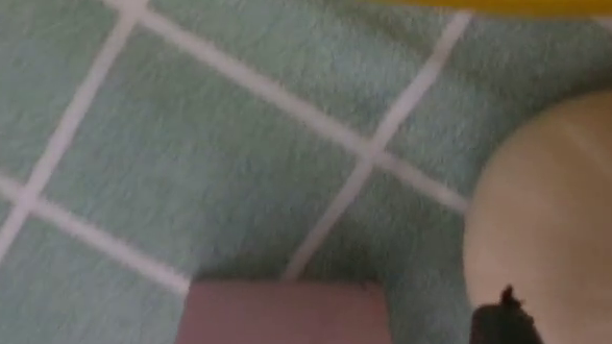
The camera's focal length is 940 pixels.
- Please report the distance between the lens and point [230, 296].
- Approximately 0.172 m.
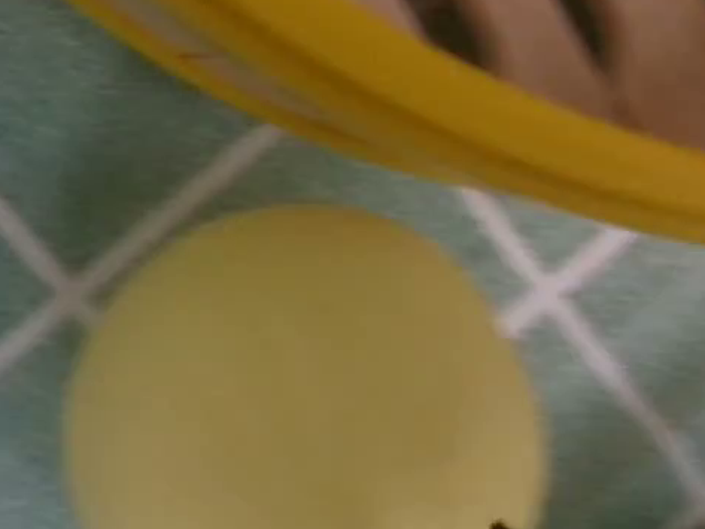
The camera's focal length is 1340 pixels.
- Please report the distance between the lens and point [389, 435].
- Approximately 0.143 m.
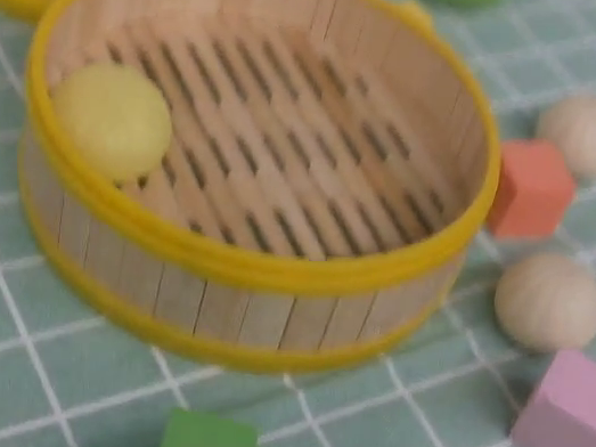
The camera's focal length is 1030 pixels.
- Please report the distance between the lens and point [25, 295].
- Approximately 0.433 m.
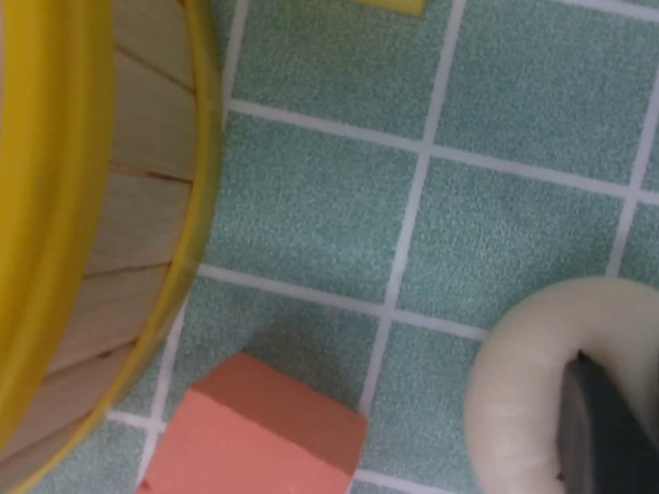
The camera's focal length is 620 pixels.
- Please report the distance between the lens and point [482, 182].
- Approximately 0.141 m.
